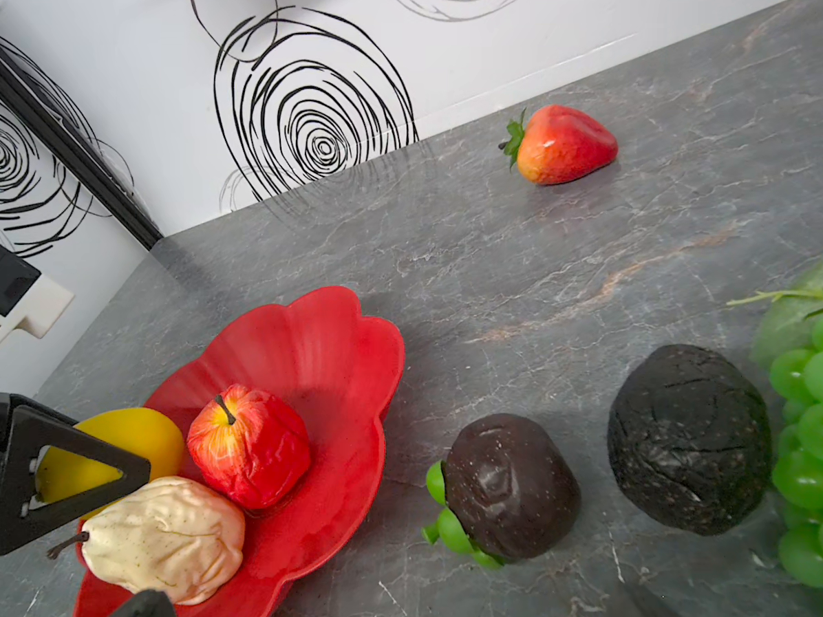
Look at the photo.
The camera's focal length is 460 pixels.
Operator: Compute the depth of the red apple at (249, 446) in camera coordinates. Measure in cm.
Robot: Approximately 27.3 centimetres.
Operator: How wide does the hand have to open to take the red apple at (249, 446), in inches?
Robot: Approximately 2.8 inches.
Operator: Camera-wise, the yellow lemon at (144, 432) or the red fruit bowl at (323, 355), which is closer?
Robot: The yellow lemon.
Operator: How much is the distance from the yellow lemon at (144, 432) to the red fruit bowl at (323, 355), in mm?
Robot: Approximately 133 millimetres.
